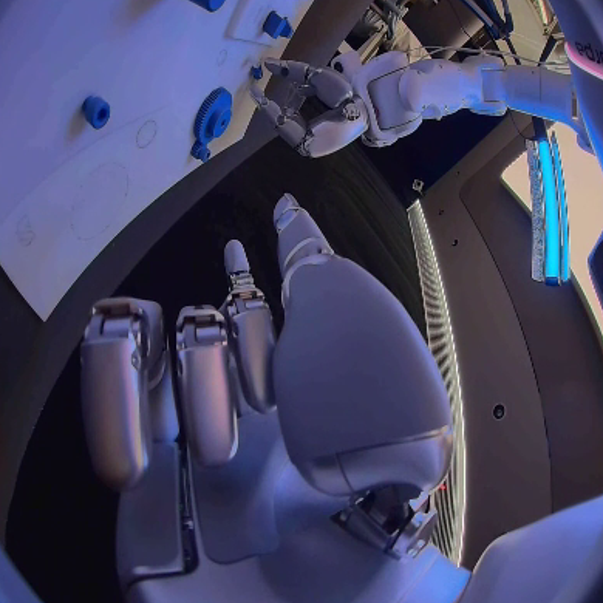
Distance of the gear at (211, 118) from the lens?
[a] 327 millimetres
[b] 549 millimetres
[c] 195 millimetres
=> [c]
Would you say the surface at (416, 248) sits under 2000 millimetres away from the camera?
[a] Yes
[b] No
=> [b]
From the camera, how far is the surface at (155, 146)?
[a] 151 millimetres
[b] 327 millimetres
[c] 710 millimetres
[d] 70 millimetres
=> [a]
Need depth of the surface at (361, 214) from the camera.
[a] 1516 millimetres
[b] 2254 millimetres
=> [a]
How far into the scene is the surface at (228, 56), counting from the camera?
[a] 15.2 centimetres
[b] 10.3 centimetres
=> [a]
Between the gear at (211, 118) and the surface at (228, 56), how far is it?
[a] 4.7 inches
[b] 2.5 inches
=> [b]
